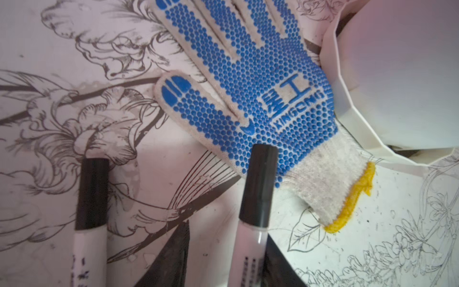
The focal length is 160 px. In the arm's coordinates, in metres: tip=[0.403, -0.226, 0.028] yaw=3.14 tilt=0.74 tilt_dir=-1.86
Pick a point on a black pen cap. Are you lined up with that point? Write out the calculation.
Black pen cap: pixel (257, 197)
Spot straight below the gripper: (218, 233)
Error right in the image ~ 0.008 m
Error up in the image ~ 0.021 m
Image right, in the arm's axes = (cos(yaw), sin(yaw)) = (cos(3.14), sin(3.14)) = (-1.000, 0.002)
Image up, in the arm's axes = (-sin(yaw), cos(yaw)) = (-0.002, -1.000)
Move = error right * image right + error up * image up = 0.008 * (-1.000, 0.002) + 0.021 * (-0.002, -1.000) = (-0.008, -0.021) m
Target = tip + move = (0.403, -0.226) + (-0.008, -0.021) = (0.395, -0.247) m
Length of the move = sqrt((-0.008)**2 + (-0.021)**2) = 0.022 m
Lined up (within 0.02 m)? 0.022 >= 0.02, so no
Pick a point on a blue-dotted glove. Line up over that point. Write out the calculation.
Blue-dotted glove: pixel (239, 39)
Spot straight below the gripper: (218, 233)
Error right in the image ~ 0.018 m
Error up in the image ~ 0.132 m
Image right, in the arm's axes = (cos(yaw), sin(yaw)) = (cos(3.14), sin(3.14)) = (-1.000, 0.002)
Image up, in the arm's axes = (-sin(yaw), cos(yaw)) = (-0.002, -1.000)
Move = error right * image right + error up * image up = 0.018 * (-1.000, 0.002) + 0.132 * (-0.002, -1.000) = (-0.018, -0.132) m
Target = tip + move = (0.403, -0.226) + (-0.018, -0.132) = (0.385, -0.358) m
Length of the move = sqrt((-0.018)**2 + (-0.132)**2) = 0.133 m
Lined up to begin with (within 0.02 m)? 0.133 >= 0.02, so no
